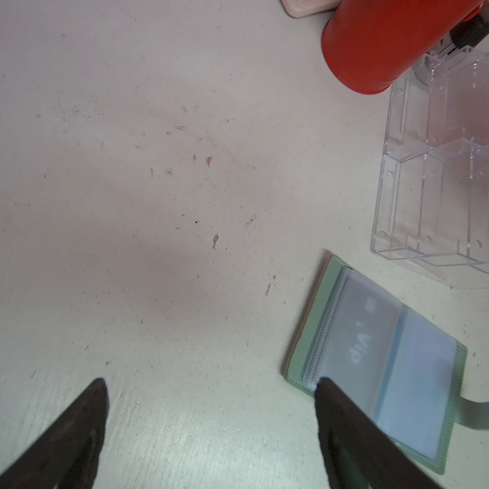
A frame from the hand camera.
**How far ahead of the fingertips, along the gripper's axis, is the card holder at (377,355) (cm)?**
10.4 centimetres

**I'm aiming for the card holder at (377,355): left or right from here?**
Right

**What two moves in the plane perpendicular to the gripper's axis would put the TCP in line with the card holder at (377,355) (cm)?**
Right: 14.4 centimetres, then down: 9.9 centimetres

